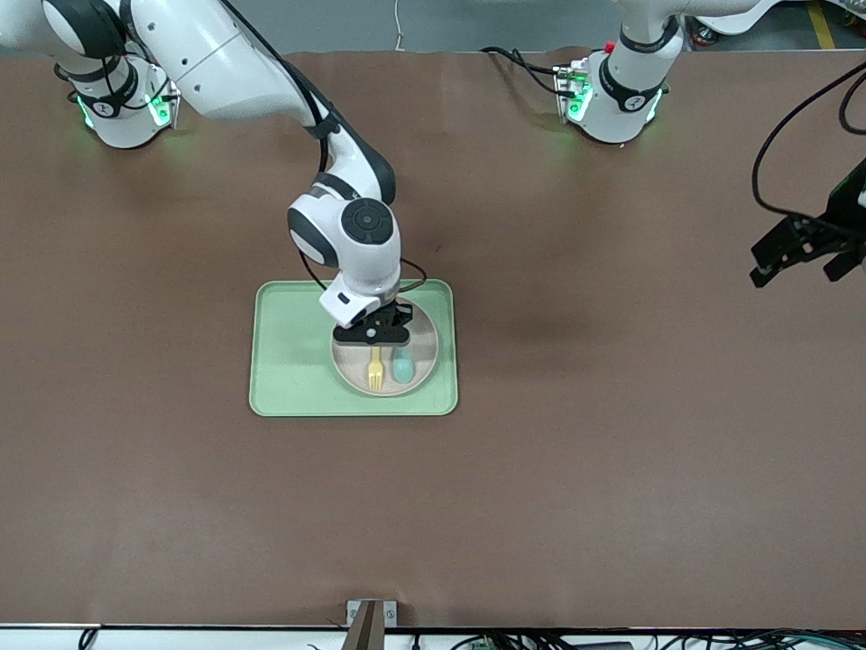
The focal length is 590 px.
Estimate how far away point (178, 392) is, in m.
1.111
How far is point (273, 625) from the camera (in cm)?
97.0
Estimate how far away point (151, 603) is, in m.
0.981
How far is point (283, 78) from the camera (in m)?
0.766
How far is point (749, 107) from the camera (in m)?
1.324
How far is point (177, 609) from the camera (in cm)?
98.0
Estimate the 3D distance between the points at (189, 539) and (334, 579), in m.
0.256
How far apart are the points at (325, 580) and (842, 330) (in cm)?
106.7
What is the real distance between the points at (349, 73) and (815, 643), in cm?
137.2
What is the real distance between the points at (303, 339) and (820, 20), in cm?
272.6
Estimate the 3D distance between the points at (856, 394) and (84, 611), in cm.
139.0
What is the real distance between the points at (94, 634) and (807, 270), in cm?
146.6
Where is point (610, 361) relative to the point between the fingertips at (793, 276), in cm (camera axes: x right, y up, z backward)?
-3.9, -12.5, -42.3
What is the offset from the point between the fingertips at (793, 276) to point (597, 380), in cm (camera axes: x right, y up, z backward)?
-6.8, -15.9, -41.0
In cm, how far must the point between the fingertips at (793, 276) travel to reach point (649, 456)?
46.0
